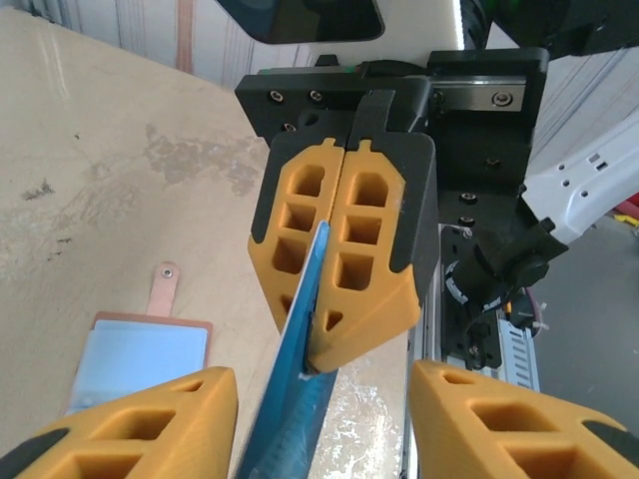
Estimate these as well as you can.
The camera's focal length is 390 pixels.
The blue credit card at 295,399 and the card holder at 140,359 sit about 27.1 centimeters from each other.
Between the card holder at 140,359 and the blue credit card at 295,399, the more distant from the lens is the card holder.
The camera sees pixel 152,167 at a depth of 48.6 centimeters.
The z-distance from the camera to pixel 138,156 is 49.0 centimeters.
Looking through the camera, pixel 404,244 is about 10.3 centimeters away.
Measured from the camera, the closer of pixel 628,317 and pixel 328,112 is pixel 328,112.
